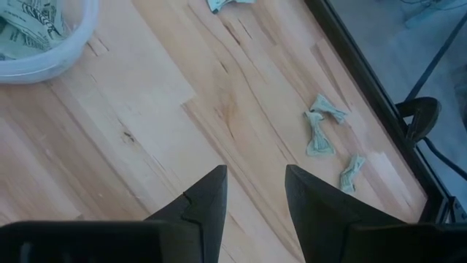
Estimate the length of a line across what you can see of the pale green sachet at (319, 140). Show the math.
Actual size ≈ 5.0 cm
Endpoints: (319, 113), (320, 156)
Apparent size = √((320 - 319)² + (156 - 113)²) = 43 px
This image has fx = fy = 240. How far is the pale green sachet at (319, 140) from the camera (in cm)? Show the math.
Depth = focal length × actual size / apparent size = 240 × 5.0 / 43 = 27.9 cm
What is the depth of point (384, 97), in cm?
34.5
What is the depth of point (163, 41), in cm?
22.4
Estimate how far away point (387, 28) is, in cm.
222.3
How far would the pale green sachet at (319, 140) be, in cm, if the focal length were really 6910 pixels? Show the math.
Depth = focal length × actual size / apparent size = 6910 × 5.0 / 43 = 803.5 cm
